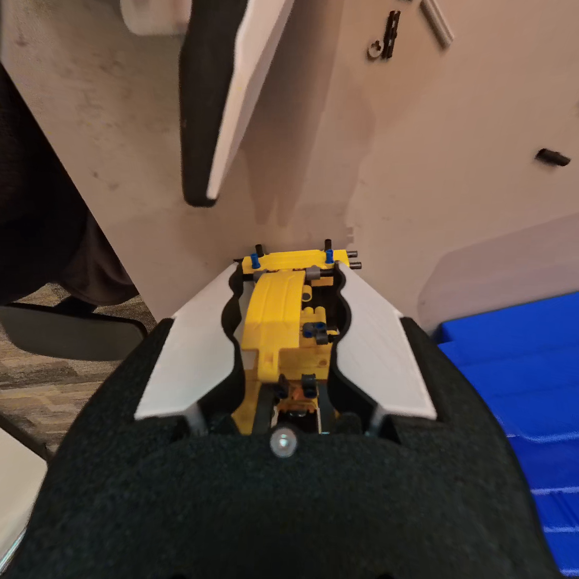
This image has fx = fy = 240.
[request] What is the depth value of the table @ (407,141)? (in centimetres) Round it. Number only.
[reply] 14
[request] Tell me how far into the scene the yellow brick model @ (282,326) sits, measured from the camera. (in centimetres) Round it. Number only.
[reply] 11
[request] how far away is point (132,576) from the camera in this shot
(in centimetres) Round it. Number only.
[reply] 4
